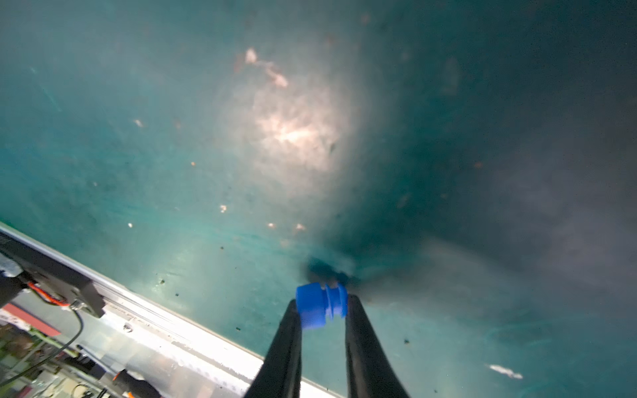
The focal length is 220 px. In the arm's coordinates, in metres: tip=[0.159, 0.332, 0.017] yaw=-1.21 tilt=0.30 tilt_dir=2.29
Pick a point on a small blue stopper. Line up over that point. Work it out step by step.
Small blue stopper: pixel (319, 306)
Where the gripper would land: (319, 313)
Error right in the image ≈ 0.002 m
Error up in the image ≈ 0.013 m
Image right, in the arm's axes = (cos(yaw), sin(yaw)) = (cos(-1.21), sin(-1.21)) = (0.353, -0.936)
Image up, in the arm's axes = (-sin(yaw), cos(yaw)) = (0.936, 0.353)
Move = error right × image right + error up × image up = 0.002 × (0.353, -0.936) + 0.013 × (0.936, 0.353) = (0.013, 0.003) m
New position = tip + move = (0.159, 0.332) + (0.013, 0.003) = (0.172, 0.335) m
Length of the move = √(0.013² + 0.003²) = 0.013 m
Already lined up (within 0.02 m)? 0.013 < 0.02, so yes
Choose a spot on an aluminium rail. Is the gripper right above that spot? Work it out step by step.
Aluminium rail: pixel (179, 331)
Where the gripper would land: (319, 313)
Error right in the image ≈ -0.132 m
Error up in the image ≈ -0.115 m
Image right, in the arm's axes = (cos(yaw), sin(yaw)) = (cos(-1.21), sin(-1.21)) = (0.353, -0.936)
Image up, in the arm's axes = (-sin(yaw), cos(yaw)) = (0.936, 0.353)
Move = error right × image right + error up × image up = -0.132 × (0.353, -0.936) + (-0.115) × (0.936, 0.353) = (-0.154, 0.083) m
New position = tip + move = (0.159, 0.332) + (-0.154, 0.083) = (0.005, 0.415) m
Length of the move = √((-0.154)² + 0.083²) = 0.175 m
Lined up (within 0.02 m)? 0.175 ≥ 0.02, so no
